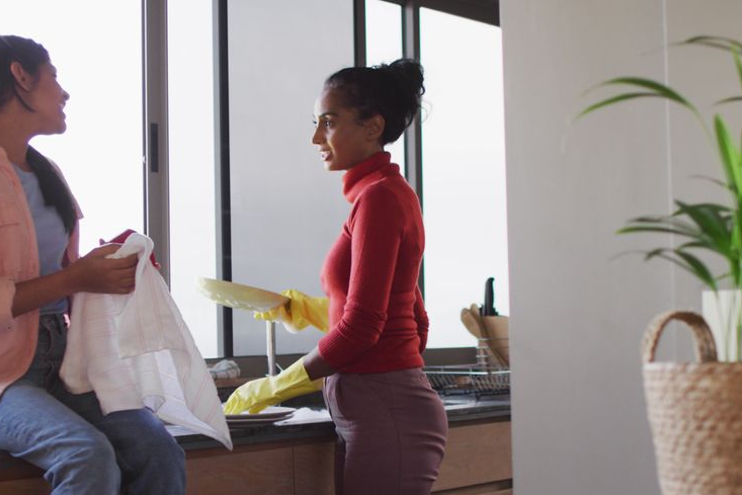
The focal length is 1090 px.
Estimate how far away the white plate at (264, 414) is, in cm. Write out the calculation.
Edges: (226, 421), (295, 409)
True span ≈ 14.5 cm
Span in the image = √((295 − 226)² + (421 − 409)²) = 70 px
Distance from the camera = focal length × true span ÷ span in the image = 1090 × 14.5 ÷ 70 = 225.8 cm
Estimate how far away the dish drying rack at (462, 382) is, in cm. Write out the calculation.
Edges: (429, 382), (510, 382)
True span ≈ 22.5 cm
Span in the image = 510 − 429 = 81 px
Distance from the camera = focal length × true span ÷ span in the image = 1090 × 22.5 ÷ 81 = 302.8 cm
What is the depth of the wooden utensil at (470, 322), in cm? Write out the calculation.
Edges: (469, 305), (478, 340)
True span ≈ 9.9 cm
Span in the image = √((478 − 469)² + (340 − 305)²) = 36 px
Distance from the camera = focal length × true span ÷ span in the image = 1090 × 9.9 ÷ 36 = 299.8 cm
